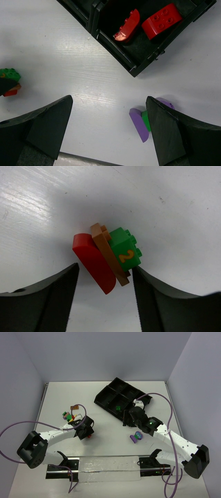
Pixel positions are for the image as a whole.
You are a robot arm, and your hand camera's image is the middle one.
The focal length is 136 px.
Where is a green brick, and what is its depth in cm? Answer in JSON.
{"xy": [125, 250], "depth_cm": 12.2}
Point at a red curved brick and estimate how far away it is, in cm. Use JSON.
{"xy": [95, 264], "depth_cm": 12.3}
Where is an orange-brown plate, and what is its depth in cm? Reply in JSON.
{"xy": [110, 257], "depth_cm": 12.2}
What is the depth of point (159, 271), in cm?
18.4
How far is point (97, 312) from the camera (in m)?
0.196
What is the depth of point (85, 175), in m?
0.117
